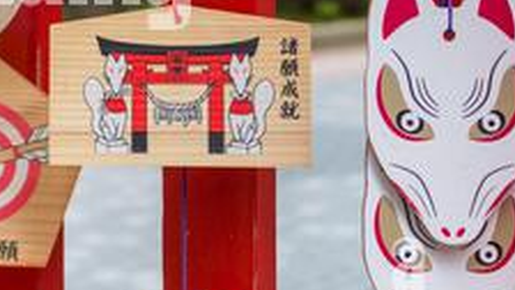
The wooden ema plaque at <180, 90> — depth? Round it.
=> 123 centimeters
Need depth of the painted fox drawing at <451, 97> from the camera. Round it.
=> 118 centimeters
What is the true 3D distance from pixel <435, 231> to the wooden ema plaque at <180, 90>? Round it.
=> 16 centimeters
